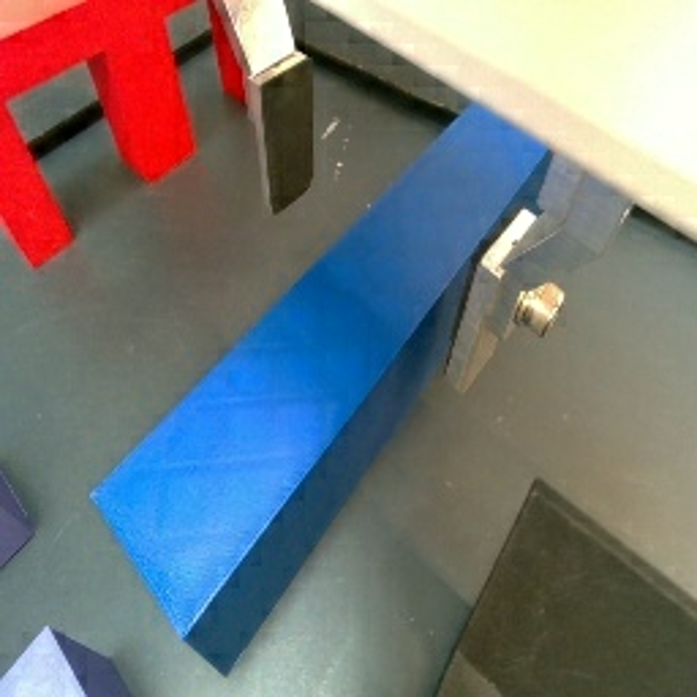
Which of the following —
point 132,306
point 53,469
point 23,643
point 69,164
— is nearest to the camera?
point 23,643

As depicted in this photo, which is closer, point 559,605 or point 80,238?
point 559,605

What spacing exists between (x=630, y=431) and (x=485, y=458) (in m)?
0.052

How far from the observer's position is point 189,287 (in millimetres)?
186

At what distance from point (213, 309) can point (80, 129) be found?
14.8 cm

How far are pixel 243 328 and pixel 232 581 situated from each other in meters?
0.093

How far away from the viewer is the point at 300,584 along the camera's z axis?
0.127 metres

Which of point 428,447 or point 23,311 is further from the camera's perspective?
point 23,311

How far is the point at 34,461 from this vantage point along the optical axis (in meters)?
0.148

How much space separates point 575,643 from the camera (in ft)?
0.317

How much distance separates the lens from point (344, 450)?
0.384 feet

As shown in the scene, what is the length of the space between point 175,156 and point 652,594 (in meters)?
0.237

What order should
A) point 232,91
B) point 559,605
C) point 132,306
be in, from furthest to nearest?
point 232,91, point 132,306, point 559,605

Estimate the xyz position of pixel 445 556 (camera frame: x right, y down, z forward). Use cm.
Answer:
(3.2, 4.7, 12.9)

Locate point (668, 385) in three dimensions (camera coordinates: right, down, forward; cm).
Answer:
(12.1, 0.9, 15.6)

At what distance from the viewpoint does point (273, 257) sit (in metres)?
0.194

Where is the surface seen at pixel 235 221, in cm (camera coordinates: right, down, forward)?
(-5.1, -4.7, 20.6)

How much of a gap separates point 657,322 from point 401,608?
5.35 inches

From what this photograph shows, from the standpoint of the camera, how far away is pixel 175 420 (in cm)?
11.0

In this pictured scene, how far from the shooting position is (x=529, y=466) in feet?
0.467

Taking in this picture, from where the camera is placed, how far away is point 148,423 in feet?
0.505

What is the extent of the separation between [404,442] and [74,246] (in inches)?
6.65

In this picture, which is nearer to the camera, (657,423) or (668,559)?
(668,559)
